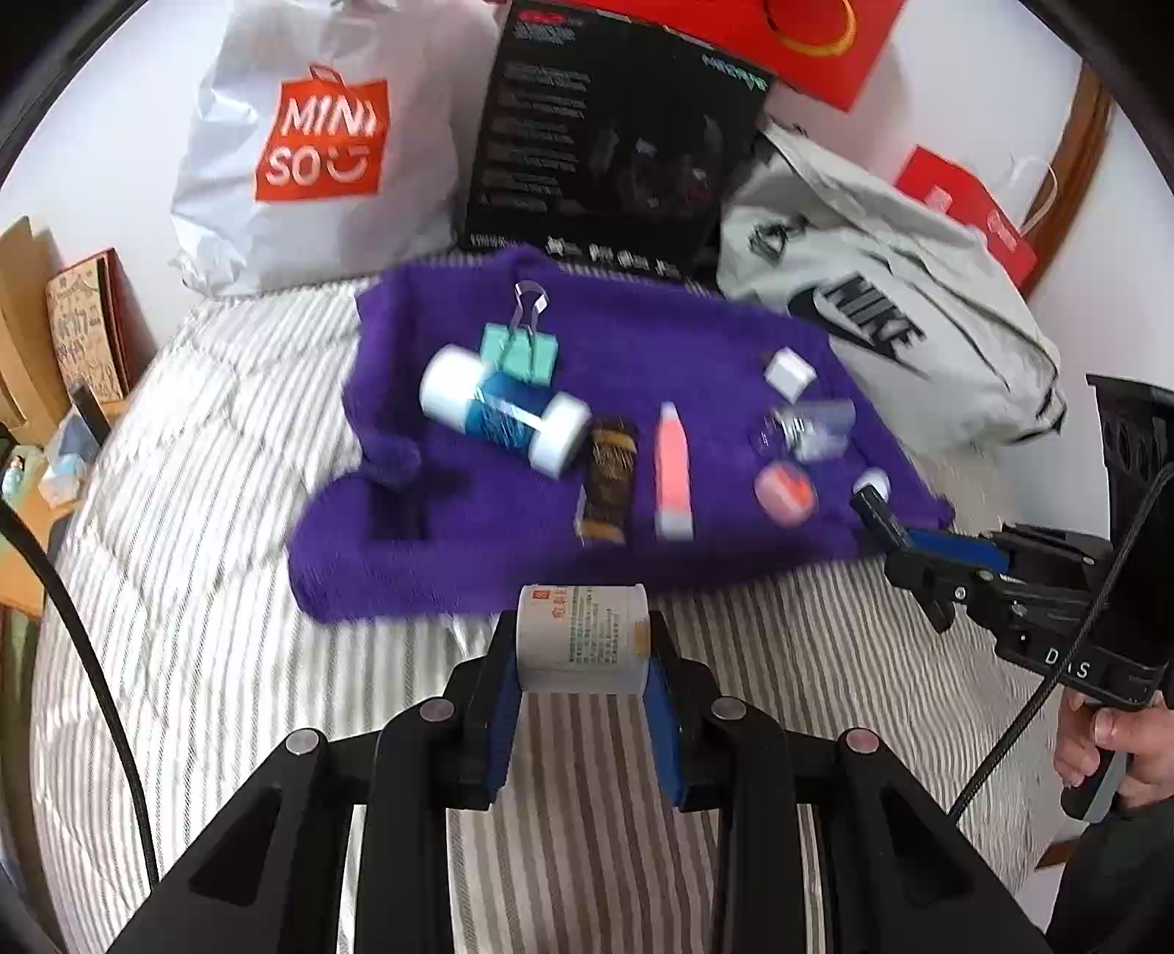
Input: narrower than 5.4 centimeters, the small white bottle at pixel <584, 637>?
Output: Yes.
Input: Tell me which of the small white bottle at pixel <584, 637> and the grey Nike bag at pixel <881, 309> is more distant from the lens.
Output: The grey Nike bag.
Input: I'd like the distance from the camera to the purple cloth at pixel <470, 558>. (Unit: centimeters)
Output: ~14.7 centimeters.
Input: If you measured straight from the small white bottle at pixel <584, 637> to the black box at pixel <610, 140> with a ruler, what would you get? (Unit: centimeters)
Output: ~34.8 centimeters.
